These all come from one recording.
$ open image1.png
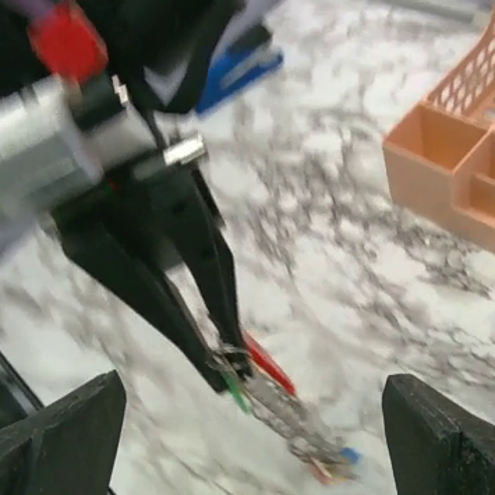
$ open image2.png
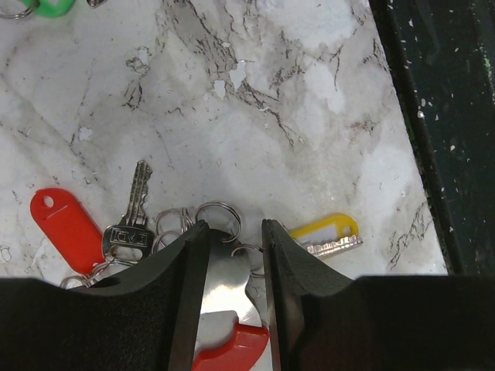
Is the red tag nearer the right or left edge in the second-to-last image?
left

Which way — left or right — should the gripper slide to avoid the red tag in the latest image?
right

